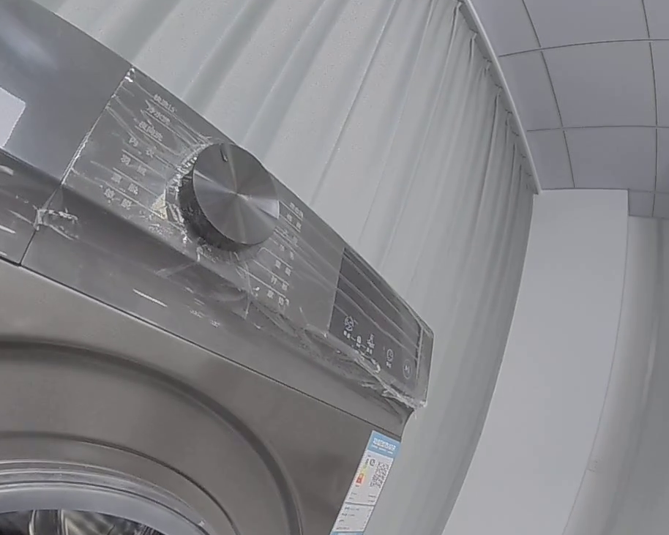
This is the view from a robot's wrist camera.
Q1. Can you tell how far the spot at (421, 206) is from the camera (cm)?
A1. 155.1 cm.

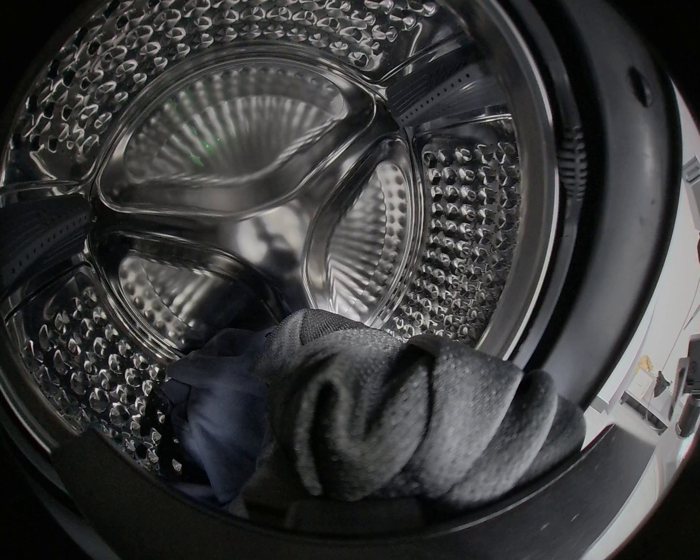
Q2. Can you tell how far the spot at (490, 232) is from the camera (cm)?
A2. 21.4 cm.

